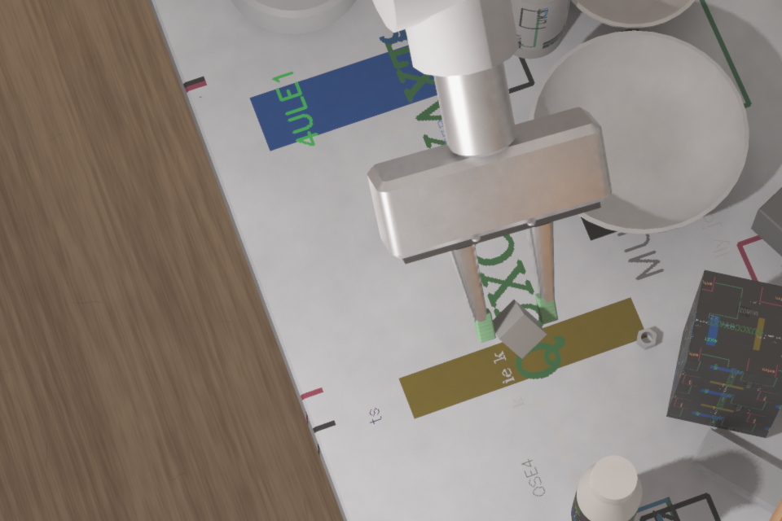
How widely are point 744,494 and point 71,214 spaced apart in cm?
96.4

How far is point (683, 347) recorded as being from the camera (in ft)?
6.118

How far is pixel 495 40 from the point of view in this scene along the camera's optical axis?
1502 millimetres

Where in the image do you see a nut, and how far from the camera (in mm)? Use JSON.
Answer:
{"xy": [648, 333], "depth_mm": 1910}

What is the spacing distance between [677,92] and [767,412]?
10.48 inches

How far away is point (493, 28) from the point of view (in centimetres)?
149.8

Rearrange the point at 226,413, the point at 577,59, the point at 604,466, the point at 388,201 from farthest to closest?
the point at 226,413 > the point at 577,59 > the point at 604,466 > the point at 388,201

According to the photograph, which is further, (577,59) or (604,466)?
(577,59)

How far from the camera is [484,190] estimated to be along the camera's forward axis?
1.551 metres

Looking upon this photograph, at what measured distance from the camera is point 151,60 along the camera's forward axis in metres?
2.684

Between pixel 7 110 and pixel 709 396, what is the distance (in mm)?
1049

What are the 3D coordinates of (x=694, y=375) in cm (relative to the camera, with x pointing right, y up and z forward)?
(20.2, -7.7, 179.9)

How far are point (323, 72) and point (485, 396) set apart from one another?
27.4 centimetres

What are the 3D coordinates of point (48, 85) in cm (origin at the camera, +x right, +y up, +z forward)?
(-33.8, 17.3, 267.3)

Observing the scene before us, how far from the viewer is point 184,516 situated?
99.26 inches

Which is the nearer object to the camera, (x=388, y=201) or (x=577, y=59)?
(x=388, y=201)

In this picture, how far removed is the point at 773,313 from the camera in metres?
1.785

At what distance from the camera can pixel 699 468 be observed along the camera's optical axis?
6.136 feet

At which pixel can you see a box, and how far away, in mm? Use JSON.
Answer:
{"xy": [731, 356], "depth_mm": 1774}
